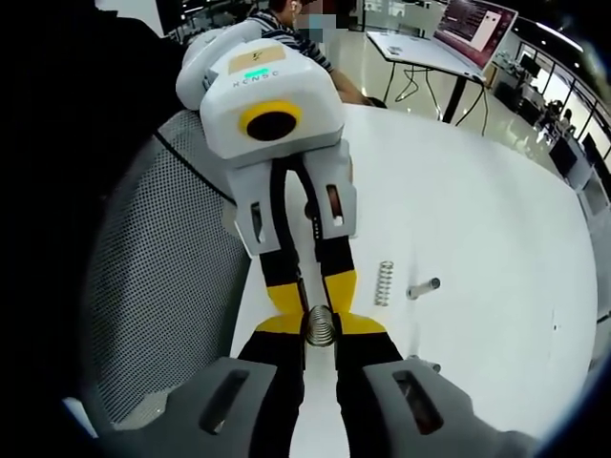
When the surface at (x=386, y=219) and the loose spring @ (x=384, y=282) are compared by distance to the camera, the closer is the loose spring @ (x=384, y=282).
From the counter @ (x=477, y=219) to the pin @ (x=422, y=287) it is 7.4 inches.
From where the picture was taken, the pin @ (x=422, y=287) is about 7.0 inches away.
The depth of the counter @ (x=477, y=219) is 9.8 inches.
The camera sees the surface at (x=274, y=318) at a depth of 3.9 inches.
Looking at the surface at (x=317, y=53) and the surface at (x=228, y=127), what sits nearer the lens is the surface at (x=228, y=127).
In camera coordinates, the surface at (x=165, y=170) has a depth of 6.1 inches.
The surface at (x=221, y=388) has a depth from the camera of 1.7 inches.
